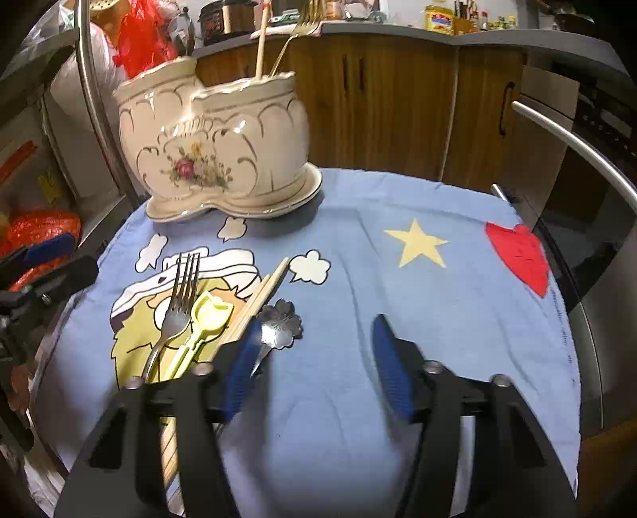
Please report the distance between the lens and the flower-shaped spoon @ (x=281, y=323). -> Looks like 0.140m.
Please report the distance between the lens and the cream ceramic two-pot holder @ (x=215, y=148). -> Looks like 0.145m.
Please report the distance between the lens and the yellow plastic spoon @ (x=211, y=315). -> Looks like 0.145m.
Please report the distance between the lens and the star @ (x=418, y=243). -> Looks like 0.174m.
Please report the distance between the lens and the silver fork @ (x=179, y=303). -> Looks like 0.155m.
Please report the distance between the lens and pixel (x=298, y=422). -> Looks like 0.101m.
